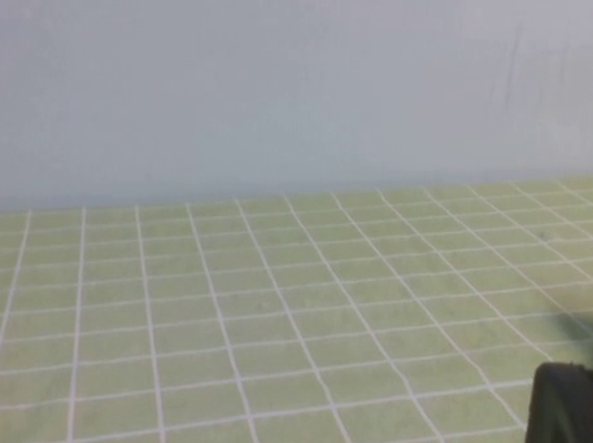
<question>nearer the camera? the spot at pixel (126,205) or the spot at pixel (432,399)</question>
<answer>The spot at pixel (432,399).</answer>
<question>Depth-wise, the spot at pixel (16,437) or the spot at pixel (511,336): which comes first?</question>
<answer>The spot at pixel (16,437).</answer>
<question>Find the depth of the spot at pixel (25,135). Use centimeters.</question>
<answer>69.6 cm.</answer>
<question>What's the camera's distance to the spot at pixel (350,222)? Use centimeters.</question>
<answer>71.7 cm.</answer>
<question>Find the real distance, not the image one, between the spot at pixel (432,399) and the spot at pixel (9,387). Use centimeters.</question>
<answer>25.5 cm.</answer>
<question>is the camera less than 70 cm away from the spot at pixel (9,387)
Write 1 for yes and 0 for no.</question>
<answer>1</answer>
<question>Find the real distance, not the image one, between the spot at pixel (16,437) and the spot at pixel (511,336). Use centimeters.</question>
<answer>31.4 cm.</answer>
